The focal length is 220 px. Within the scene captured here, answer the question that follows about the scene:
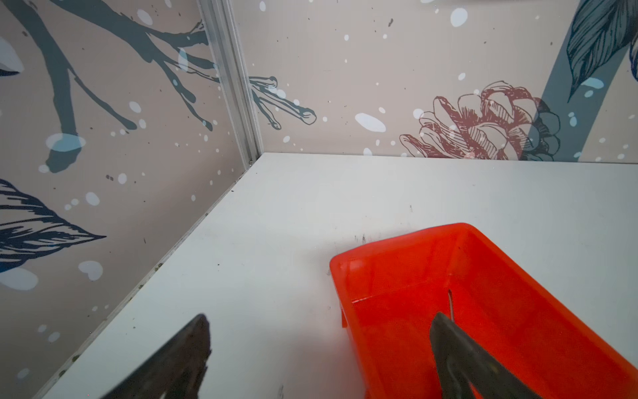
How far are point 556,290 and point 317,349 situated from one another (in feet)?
0.739

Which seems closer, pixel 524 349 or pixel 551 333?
pixel 551 333

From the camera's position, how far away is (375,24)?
37.6 centimetres

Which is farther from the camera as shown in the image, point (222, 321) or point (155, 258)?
point (155, 258)

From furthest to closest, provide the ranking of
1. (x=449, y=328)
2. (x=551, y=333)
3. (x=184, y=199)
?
(x=184, y=199)
(x=551, y=333)
(x=449, y=328)

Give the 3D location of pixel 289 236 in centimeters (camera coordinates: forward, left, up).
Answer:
(29.0, 3.6, -5.1)

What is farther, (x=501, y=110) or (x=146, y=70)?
(x=501, y=110)

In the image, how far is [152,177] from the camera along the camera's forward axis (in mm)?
325

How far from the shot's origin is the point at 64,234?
237mm

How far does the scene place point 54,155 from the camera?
22.6 centimetres

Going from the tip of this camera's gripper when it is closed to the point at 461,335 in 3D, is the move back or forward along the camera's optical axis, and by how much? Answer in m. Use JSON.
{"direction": "back", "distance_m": 0.017}

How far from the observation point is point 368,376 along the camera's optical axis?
0.118 meters

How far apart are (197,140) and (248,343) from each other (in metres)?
0.332

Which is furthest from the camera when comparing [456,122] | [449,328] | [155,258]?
[456,122]

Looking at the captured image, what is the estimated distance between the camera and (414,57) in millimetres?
388

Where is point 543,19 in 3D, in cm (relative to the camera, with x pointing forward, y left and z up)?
(33.0, -33.4, 24.3)

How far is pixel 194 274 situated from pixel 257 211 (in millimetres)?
113

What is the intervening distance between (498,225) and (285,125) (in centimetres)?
41.3

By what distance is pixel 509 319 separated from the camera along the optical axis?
170 mm

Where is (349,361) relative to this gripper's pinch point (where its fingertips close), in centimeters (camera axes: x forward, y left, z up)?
(8.2, -2.6, -7.2)

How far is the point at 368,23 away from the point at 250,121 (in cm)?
29.1

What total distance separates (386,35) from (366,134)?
0.163 metres

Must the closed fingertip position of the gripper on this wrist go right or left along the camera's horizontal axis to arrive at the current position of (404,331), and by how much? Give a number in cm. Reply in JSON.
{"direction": "right", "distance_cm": 7.3}

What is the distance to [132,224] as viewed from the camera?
0.303 m

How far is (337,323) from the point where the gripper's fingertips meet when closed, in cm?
12.2

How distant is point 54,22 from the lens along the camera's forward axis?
0.722ft

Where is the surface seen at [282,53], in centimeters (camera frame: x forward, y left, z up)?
(42.8, 6.7, 25.3)
